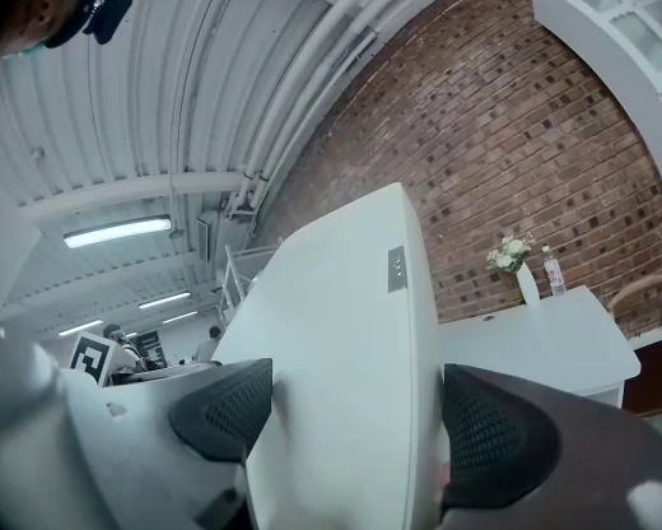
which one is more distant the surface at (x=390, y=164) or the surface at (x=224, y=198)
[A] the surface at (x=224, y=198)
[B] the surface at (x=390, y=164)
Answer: [A] the surface at (x=224, y=198)
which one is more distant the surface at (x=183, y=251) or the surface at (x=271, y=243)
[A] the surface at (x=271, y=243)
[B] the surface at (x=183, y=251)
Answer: [B] the surface at (x=183, y=251)
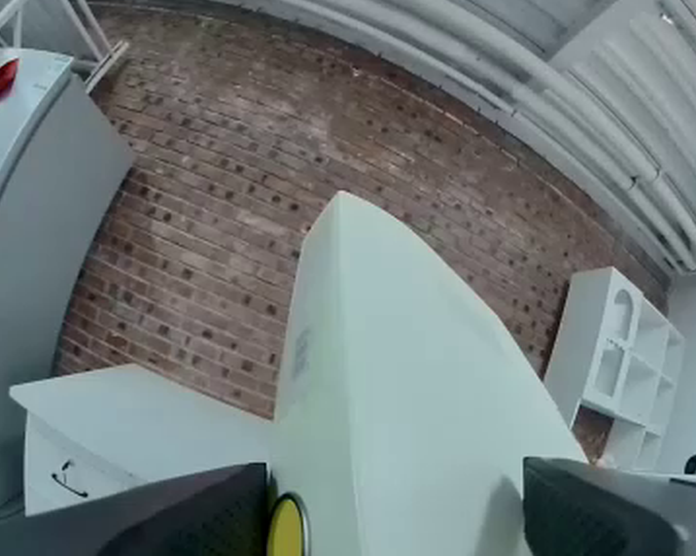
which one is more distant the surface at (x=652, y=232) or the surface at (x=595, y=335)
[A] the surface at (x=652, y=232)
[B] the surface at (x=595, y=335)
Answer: [A] the surface at (x=652, y=232)
